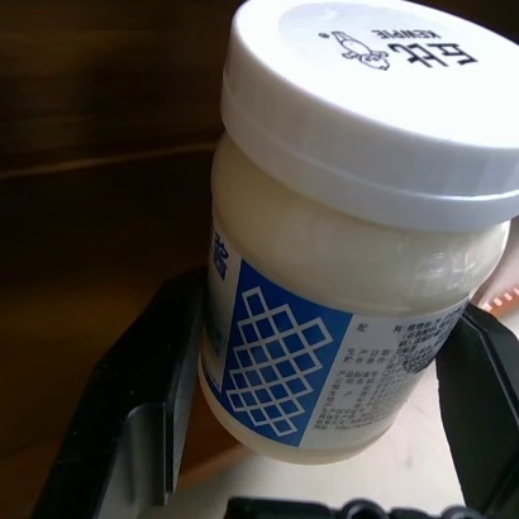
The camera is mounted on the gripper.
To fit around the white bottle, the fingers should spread 4.4 cm.
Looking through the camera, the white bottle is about 5.5 cm away.
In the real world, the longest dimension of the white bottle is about 8.9 cm.
